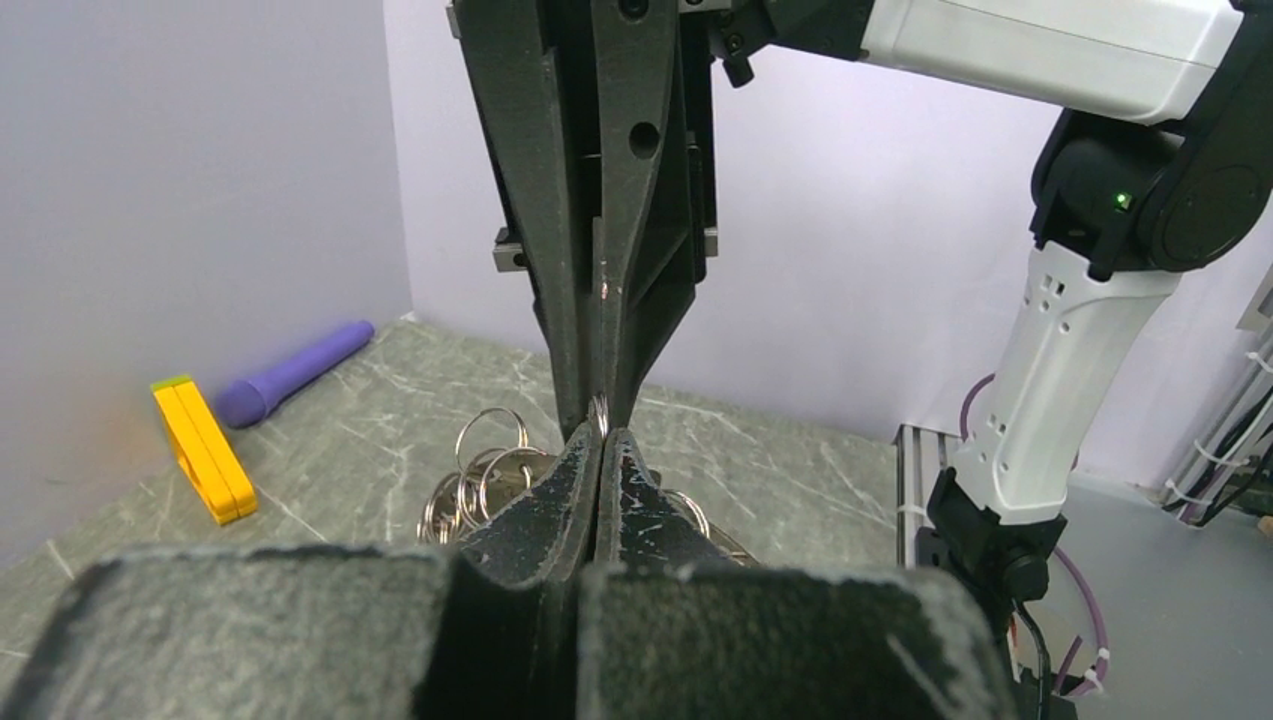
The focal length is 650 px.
Q1. Tell me how far into the scene the yellow block sits, measured from the camera. Measure in cm. Number only.
A1. 57.9

Q2. How long is the yellow block, as best you can tell in cm? Number only.
A2. 14.5

Q3. Distance of the purple cylinder from the lens in cm? Number only.
A3. 69.0

